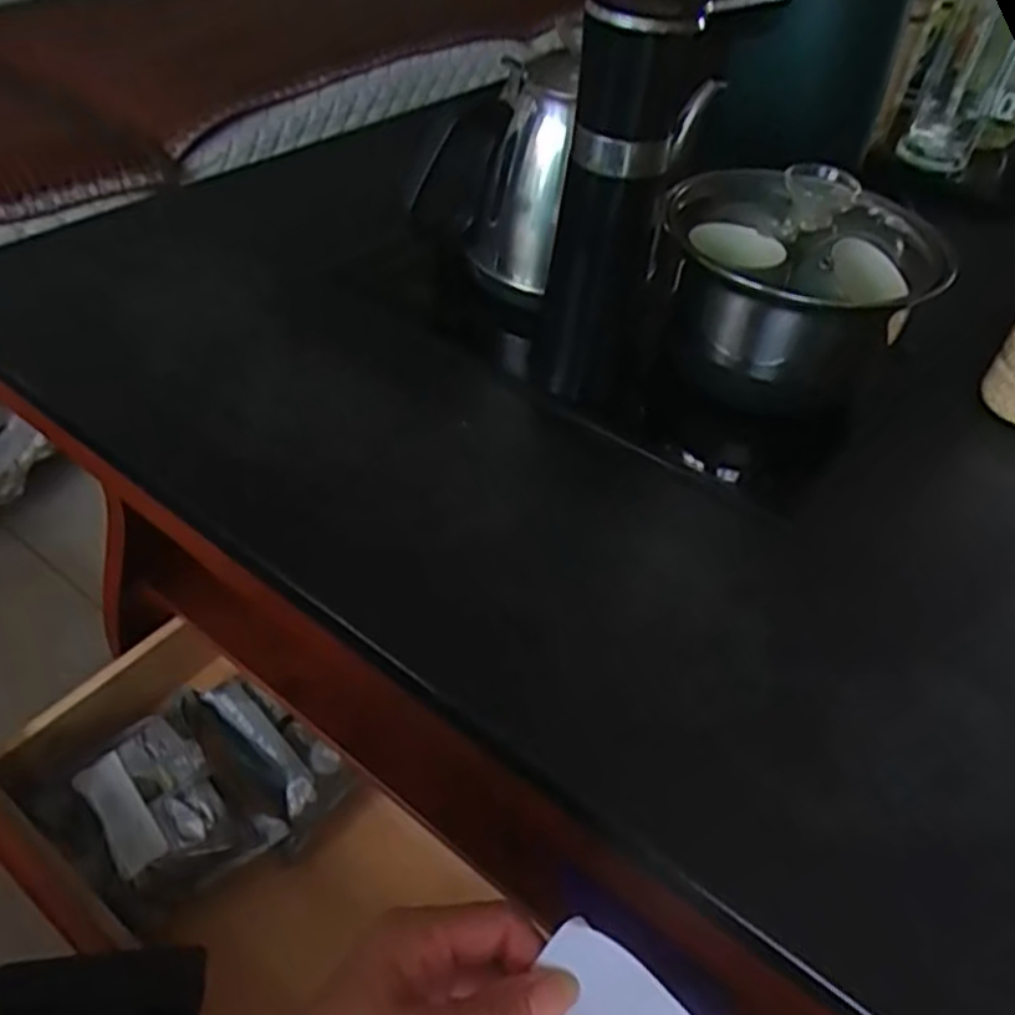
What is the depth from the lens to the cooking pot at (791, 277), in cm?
50.1
